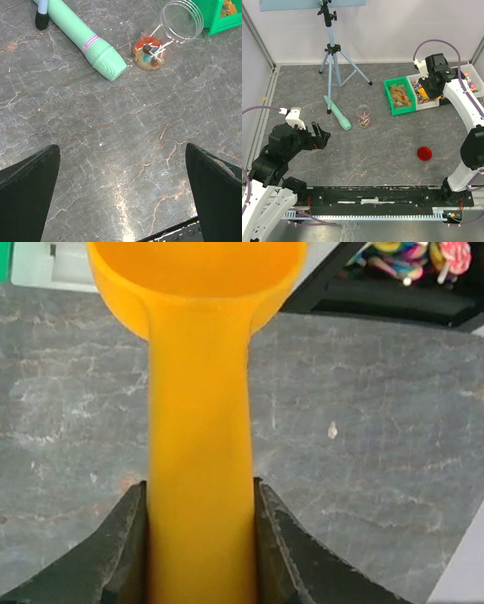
By how much does the camera's distance to point <394, 378> exceed its distance to point <209, 451>? By about 0.239 metres.
Which is nearer to the camera, would you say: point <311, 513> or point <391, 265>? Should be point <391, 265>.
Looking from the camera, how much further away is point <320, 491> than point <384, 270>? By about 0.084 metres.
How far is point <384, 270> to point <394, 378>? About 0.089 metres.
What's the as-the-crow-flies distance from point <476, 470> to point <311, 513>? The distance is about 0.128 metres.
the depth at point <476, 470>? Roughly 0.420 metres.
